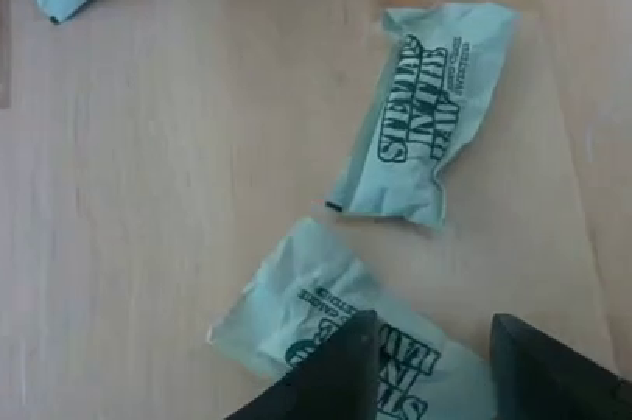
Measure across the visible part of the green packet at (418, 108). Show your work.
Actual size ≈ 2.5 cm
Edges: (374, 95), (478, 127)
Size in pixels = √((478 − 374)² + (127 − 95)²) = 109 px
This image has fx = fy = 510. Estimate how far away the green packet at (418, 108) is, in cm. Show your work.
Depth = focal length × actual size / size in pixels = 510 × 2.5 / 109 = 11.7 cm
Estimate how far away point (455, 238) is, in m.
0.12
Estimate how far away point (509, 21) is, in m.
0.12
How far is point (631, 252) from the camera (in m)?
0.12
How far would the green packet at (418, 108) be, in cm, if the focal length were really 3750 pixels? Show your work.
Depth = focal length × actual size / size in pixels = 3750 × 2.5 / 109 = 86.0 cm
